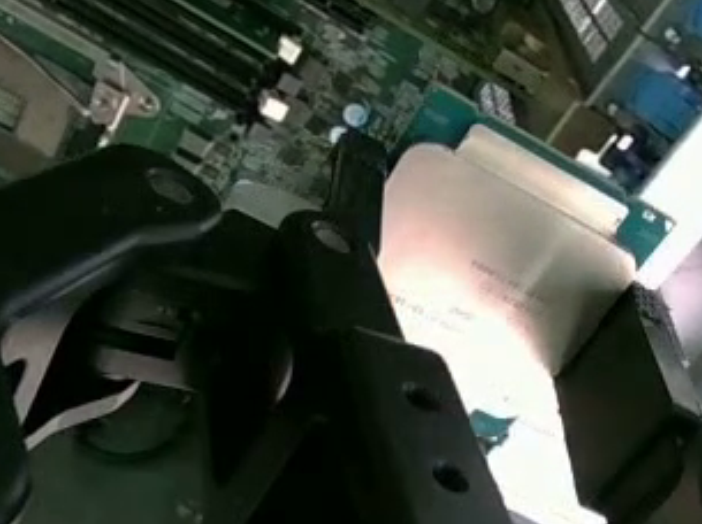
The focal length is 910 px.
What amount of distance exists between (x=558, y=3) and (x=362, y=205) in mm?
172

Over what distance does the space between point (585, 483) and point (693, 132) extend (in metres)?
0.074

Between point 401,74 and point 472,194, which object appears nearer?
point 472,194

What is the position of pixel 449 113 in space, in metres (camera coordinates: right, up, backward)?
(0.015, 0.022, -0.137)

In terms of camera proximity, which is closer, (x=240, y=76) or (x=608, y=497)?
(x=608, y=497)

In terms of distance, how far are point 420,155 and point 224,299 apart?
44 millimetres

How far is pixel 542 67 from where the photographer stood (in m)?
0.250

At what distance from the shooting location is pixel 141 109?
331 mm

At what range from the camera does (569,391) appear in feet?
0.488

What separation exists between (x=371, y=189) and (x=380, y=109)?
0.646 ft

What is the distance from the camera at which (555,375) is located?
15.5 centimetres

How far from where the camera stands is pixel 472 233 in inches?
5.58

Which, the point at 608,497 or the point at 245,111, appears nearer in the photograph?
the point at 608,497

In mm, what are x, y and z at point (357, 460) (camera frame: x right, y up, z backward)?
(1, -18, -80)

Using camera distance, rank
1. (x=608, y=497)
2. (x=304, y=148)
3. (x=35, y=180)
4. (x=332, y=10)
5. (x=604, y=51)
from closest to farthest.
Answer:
(x=35, y=180) → (x=608, y=497) → (x=604, y=51) → (x=332, y=10) → (x=304, y=148)

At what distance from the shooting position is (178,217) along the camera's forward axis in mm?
107

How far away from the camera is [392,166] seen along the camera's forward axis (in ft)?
0.457

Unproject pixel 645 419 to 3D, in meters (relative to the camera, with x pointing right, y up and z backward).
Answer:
(0.042, -0.022, -0.126)

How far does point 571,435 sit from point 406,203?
4.5 centimetres

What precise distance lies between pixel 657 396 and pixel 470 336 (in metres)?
0.035

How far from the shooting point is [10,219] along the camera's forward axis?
9.4 centimetres

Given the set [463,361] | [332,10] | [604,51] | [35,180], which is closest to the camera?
[35,180]

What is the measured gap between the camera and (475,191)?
13.9 centimetres
